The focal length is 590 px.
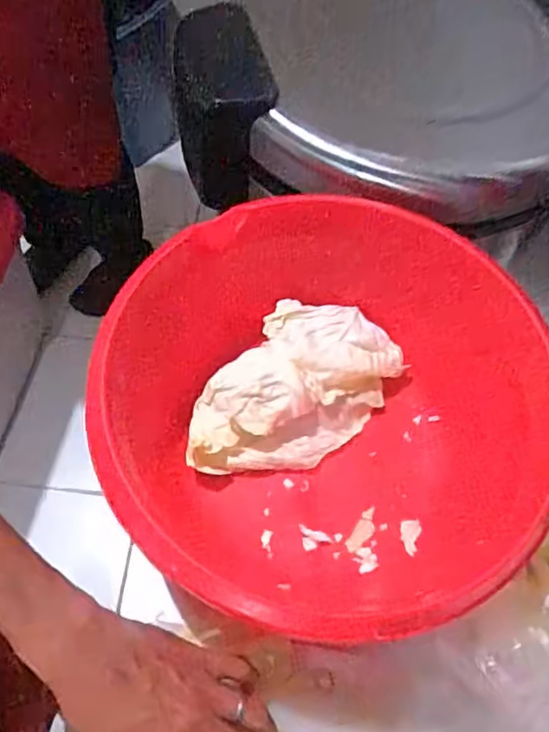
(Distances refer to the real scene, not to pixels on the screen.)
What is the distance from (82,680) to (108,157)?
122.1cm

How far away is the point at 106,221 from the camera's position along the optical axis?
1.528m

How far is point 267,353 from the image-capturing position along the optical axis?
481 mm

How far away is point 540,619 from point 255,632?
18.9 cm

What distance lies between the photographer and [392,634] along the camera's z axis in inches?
16.40

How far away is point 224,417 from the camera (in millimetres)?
468

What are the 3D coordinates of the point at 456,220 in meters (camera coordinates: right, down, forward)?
(0.156, -0.125, 0.519)

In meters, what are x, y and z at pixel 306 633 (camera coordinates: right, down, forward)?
(0.023, 0.192, 0.422)

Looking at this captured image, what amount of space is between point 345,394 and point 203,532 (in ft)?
0.529

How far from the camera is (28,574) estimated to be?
337mm

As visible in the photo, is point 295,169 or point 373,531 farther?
point 295,169

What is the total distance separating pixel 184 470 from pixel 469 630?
22.9cm

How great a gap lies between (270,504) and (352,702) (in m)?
0.147

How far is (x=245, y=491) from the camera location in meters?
0.467

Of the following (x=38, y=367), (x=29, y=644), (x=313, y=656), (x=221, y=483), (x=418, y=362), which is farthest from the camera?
(x=38, y=367)

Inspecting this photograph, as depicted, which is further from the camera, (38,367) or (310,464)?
(38,367)

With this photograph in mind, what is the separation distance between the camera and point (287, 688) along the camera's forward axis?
0.403m

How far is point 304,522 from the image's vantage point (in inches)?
18.29

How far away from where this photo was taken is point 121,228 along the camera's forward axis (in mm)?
1553

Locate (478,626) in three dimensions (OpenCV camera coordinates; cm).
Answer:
(13.7, 17.5, 40.4)

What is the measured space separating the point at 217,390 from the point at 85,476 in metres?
1.117

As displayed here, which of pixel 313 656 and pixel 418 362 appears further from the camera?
pixel 418 362

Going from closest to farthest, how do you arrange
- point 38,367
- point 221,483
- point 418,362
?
point 221,483, point 418,362, point 38,367
